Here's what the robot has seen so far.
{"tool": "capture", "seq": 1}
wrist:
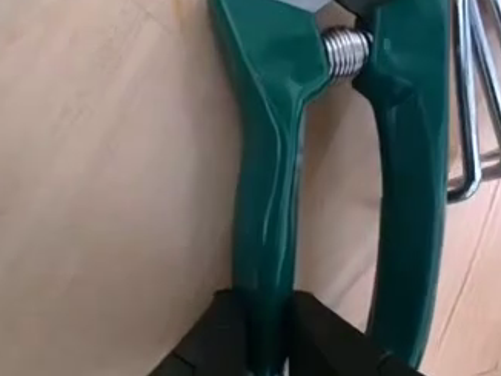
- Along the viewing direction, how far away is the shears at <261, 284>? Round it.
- About 0.09 m.
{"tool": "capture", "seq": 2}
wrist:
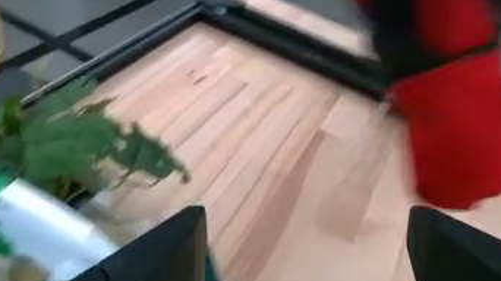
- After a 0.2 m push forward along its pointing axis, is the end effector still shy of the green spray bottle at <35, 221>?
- no
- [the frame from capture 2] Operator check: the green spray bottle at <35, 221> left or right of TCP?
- I'd say left.
